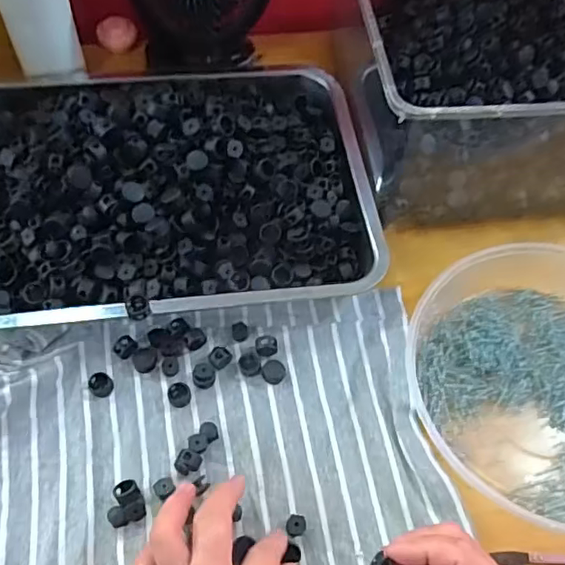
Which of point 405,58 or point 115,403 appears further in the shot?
point 405,58

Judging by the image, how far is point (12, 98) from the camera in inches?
21.79

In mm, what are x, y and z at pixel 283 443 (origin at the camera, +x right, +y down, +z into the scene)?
(1, 119, 406)

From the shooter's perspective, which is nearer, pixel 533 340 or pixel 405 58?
pixel 533 340

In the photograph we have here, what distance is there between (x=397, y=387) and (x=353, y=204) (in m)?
0.159

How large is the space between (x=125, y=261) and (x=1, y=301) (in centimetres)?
9.9

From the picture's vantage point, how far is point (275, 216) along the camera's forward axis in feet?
1.540

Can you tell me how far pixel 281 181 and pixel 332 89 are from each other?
0.140 meters

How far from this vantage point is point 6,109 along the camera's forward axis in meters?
0.550

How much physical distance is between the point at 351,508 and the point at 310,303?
0.166 m

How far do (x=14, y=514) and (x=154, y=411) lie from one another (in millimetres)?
116

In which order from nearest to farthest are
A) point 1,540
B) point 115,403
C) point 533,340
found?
point 1,540 < point 115,403 < point 533,340

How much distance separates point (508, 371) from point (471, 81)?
0.267 metres

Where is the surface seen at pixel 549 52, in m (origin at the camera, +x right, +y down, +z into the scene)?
(0.243, -0.203, 0.567)

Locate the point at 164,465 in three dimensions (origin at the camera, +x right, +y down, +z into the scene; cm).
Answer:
(-8.4, 13.1, 39.2)

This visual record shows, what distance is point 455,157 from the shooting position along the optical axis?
1.729ft

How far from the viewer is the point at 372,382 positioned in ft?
1.435

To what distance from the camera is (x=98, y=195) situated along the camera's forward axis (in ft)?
1.478

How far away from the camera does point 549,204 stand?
520 mm

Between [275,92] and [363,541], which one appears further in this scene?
[275,92]

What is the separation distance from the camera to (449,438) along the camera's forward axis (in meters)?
0.415

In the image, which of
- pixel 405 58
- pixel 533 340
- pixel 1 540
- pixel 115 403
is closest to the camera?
pixel 1 540

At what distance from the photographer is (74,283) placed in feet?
1.406
